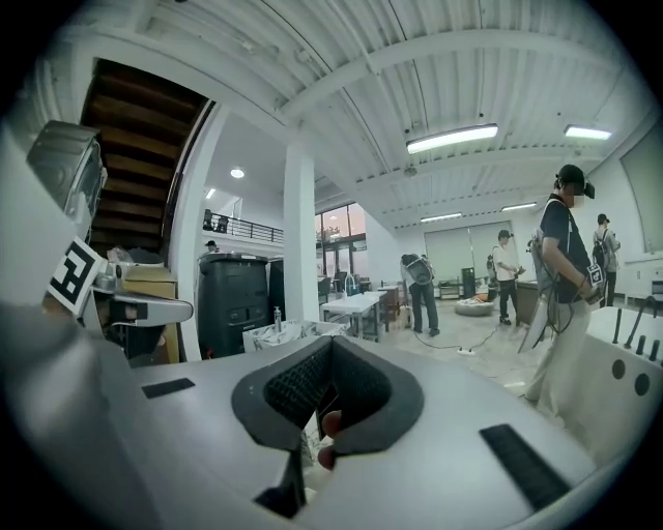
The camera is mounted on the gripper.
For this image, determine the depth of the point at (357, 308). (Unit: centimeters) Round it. Maybe 157 cm.
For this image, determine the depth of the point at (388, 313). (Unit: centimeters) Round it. Maybe 313 cm.
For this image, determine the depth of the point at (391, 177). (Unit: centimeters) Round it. Maybe 258 cm.
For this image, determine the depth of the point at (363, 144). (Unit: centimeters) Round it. Maybe 193 cm.
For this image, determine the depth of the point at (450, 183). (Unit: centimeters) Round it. Maybe 274 cm.
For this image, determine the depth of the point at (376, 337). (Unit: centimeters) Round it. Maybe 210 cm.
